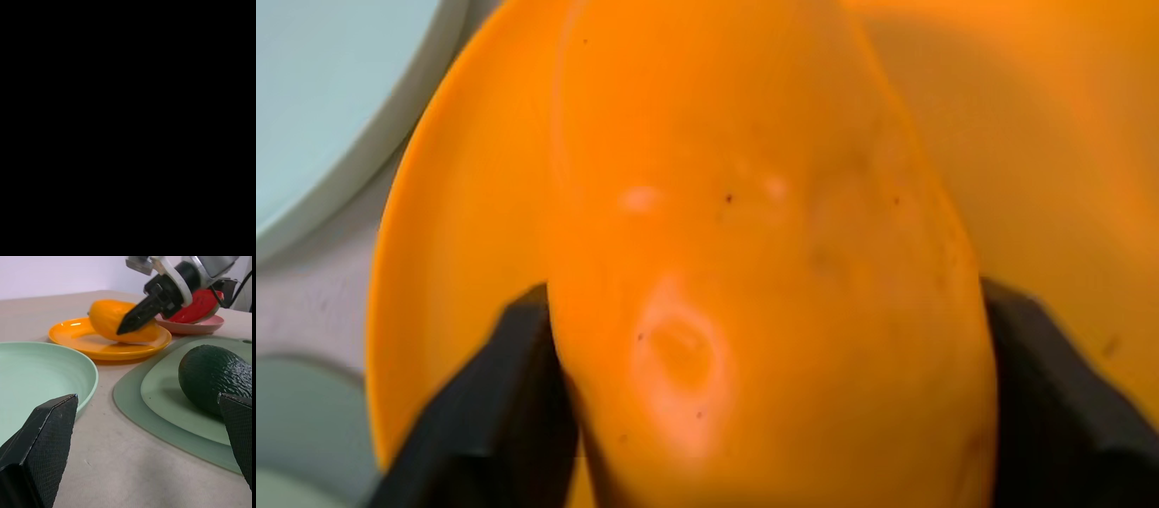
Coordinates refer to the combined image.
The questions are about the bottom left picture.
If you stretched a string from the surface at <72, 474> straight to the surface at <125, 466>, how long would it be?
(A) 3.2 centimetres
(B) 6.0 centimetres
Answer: (A) 3.2 centimetres
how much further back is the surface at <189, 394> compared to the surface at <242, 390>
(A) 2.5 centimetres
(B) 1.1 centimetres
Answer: (A) 2.5 centimetres
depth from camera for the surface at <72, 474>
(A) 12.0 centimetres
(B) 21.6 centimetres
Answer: (A) 12.0 centimetres
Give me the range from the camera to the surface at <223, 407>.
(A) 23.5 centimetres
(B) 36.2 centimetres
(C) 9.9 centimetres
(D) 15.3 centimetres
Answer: (C) 9.9 centimetres
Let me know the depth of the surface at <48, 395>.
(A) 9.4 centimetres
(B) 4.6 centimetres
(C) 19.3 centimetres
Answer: (C) 19.3 centimetres
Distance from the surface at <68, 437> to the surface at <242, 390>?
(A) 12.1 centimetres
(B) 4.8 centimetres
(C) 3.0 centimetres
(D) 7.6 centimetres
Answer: (A) 12.1 centimetres
